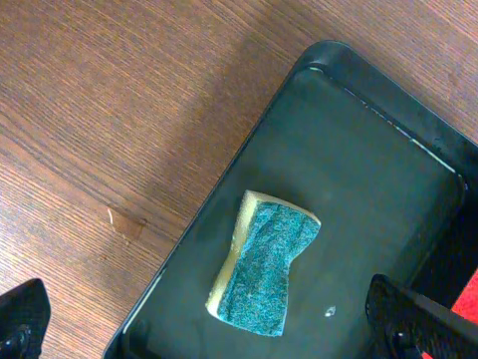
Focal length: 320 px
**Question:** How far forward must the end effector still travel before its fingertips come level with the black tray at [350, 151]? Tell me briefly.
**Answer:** Around 16.5 centimeters forward.

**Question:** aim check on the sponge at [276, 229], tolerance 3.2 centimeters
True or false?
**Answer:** false

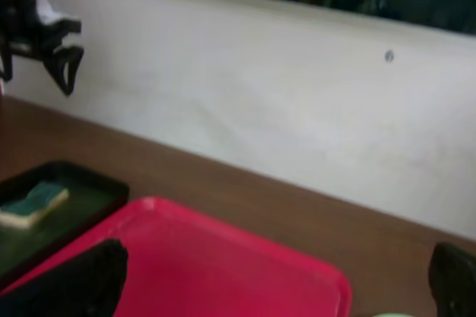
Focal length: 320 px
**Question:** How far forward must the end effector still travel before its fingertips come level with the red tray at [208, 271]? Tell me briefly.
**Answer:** Around 29.1 centimeters forward.

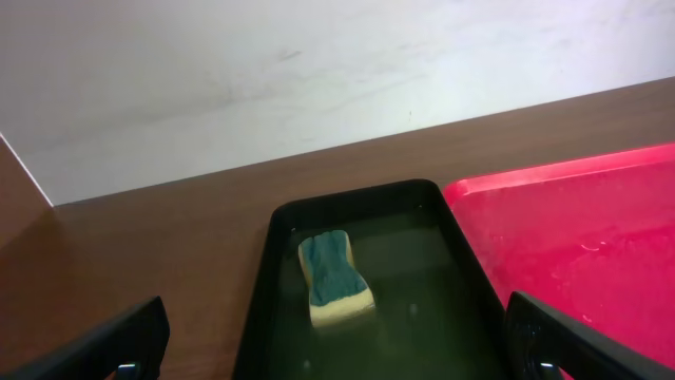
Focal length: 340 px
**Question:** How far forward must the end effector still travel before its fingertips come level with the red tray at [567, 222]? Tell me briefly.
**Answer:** Around 22.1 centimeters forward.

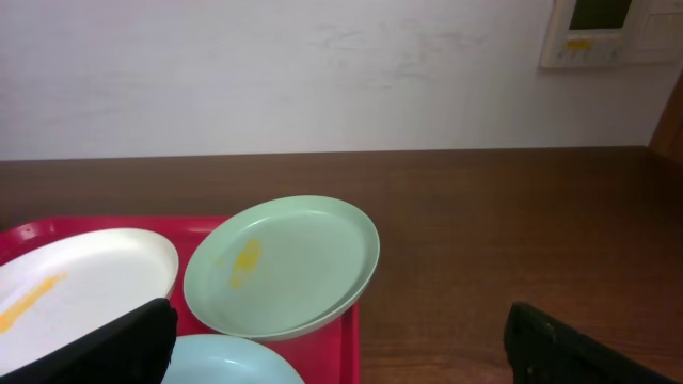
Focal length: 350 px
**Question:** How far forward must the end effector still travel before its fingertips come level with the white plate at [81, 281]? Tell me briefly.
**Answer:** Around 20.3 centimeters forward.

